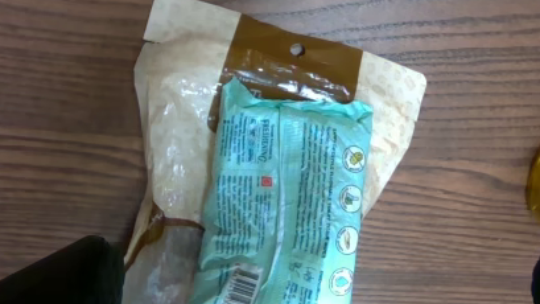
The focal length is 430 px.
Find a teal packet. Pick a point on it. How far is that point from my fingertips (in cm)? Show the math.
Where the fingertips would meet: at (317, 262), depth ≈ 9.5 cm
Teal packet: at (272, 294), depth ≈ 19.8 cm
Ahead = object depth - fingertip depth = 19.8 - 9.5 = 10.3 cm
Right of the fingertips ≈ -2.2 cm
Down from the fingertips ≈ 5.1 cm
Total distance = √(ahead² + right² + down²) = √(10.3² + (-2.2)² + 5.1²) = 11.7 cm
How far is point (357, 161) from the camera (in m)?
0.209
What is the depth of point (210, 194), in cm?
20.2
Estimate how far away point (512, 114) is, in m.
0.264
